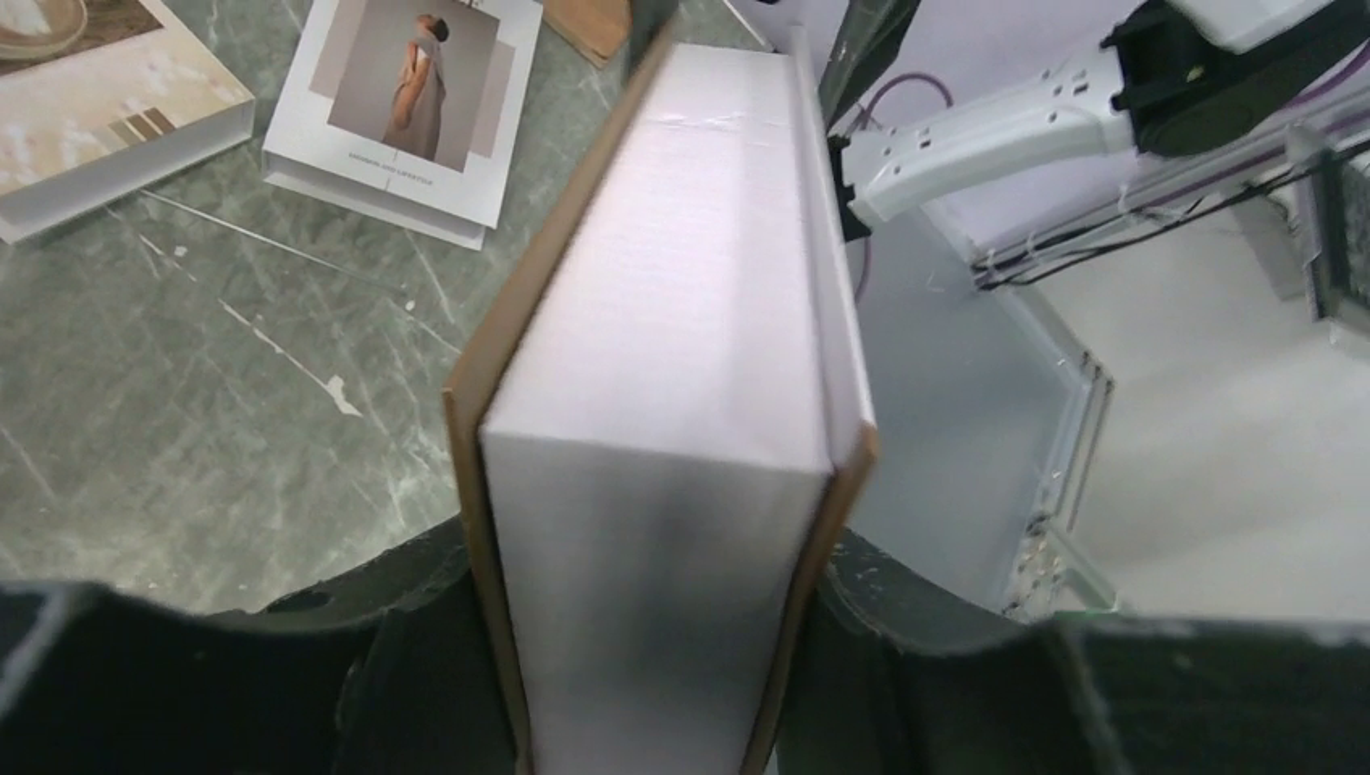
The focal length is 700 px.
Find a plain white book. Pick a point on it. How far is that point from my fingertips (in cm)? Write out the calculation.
Where the fingertips would meet: at (654, 473), depth ~ 14.9 cm
Plain white book: at (653, 431), depth ~ 7.9 cm
Forward = object depth - fingertip depth = 7.9 - 14.9 = -7.0 cm
Right of the fingertips ~ 0.3 cm
Down from the fingertips ~ -1.3 cm
Straight-line distance = sqrt(forward**2 + right**2 + down**2) = sqrt((-7.0)**2 + 0.3**2 + (-1.3)**2) = 7.1 cm
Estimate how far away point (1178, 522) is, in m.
1.415
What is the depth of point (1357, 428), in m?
1.075
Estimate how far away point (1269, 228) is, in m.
0.669
